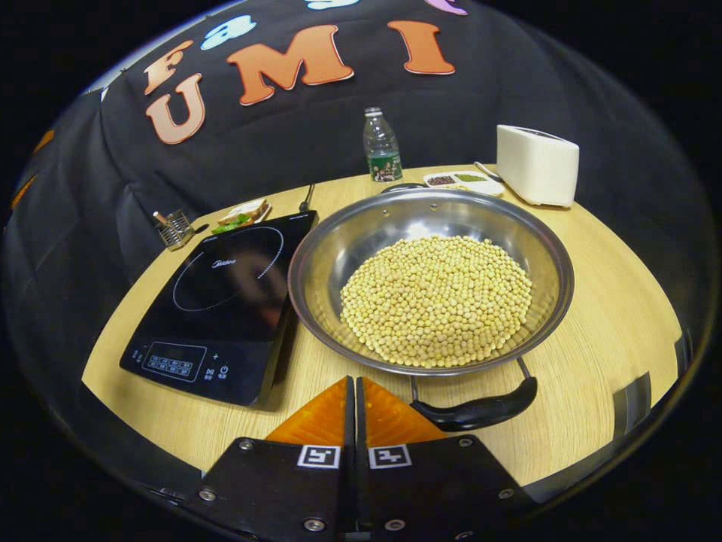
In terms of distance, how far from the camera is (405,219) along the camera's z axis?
0.954ft

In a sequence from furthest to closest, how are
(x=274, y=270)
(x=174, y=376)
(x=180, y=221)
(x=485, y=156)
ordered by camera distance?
(x=485, y=156) > (x=180, y=221) > (x=274, y=270) > (x=174, y=376)

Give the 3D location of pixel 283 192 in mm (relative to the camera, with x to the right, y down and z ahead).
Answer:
(-220, -259, 635)

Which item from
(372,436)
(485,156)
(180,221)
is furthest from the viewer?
(485,156)

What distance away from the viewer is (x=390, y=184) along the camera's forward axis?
0.39 metres

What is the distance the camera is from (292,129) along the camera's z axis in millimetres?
560

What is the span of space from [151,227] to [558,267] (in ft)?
3.58

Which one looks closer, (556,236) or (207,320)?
(556,236)

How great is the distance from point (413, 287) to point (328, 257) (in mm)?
95

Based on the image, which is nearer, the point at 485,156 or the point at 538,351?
the point at 538,351

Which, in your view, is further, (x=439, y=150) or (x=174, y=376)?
(x=439, y=150)

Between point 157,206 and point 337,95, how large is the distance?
2.451 ft

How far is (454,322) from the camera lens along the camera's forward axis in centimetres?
18.9

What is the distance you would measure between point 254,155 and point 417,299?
688 mm

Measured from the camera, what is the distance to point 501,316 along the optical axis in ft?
0.59

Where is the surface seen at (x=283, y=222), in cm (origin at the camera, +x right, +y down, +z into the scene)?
(-11.8, -8.4, 34.5)

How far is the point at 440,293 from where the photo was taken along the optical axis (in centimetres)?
21.7

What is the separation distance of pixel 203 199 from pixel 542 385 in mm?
958

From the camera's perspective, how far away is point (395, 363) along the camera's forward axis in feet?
0.57

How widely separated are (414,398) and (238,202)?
0.81 metres

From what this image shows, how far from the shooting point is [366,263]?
0.902ft

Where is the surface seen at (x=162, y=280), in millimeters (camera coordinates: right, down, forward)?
(-427, 20, 387)

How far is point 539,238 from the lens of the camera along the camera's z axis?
0.619 feet
